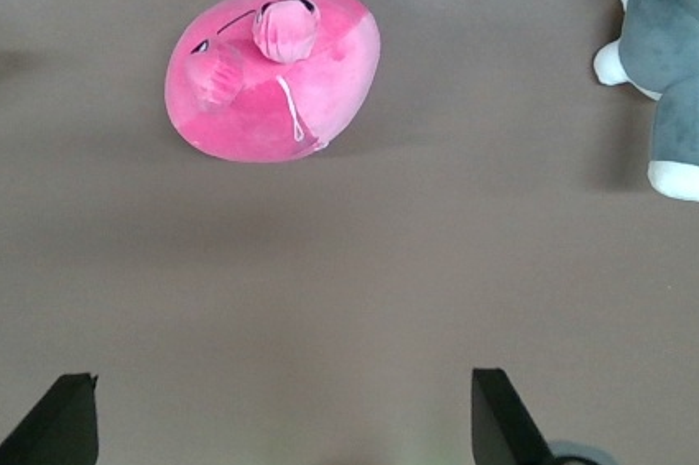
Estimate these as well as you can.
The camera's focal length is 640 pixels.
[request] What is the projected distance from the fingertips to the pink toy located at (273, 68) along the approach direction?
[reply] 31 cm along the approach axis.
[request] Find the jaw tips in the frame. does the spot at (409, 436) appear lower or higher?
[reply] In the frame, the spot at (409, 436) appears lower than the jaw tips.
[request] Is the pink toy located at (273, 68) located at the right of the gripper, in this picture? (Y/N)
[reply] N
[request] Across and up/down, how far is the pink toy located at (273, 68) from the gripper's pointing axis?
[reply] You'd move 2 cm left and 8 cm up.
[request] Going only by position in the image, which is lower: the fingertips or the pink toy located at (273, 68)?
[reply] In the image, the fingertips appear lower than the pink toy located at (273, 68).
